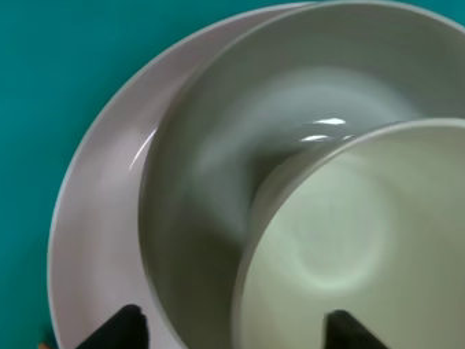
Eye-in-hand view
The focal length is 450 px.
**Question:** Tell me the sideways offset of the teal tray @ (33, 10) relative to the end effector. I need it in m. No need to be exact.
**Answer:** left by 0.08 m

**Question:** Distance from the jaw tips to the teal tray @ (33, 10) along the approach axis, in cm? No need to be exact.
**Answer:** 10 cm

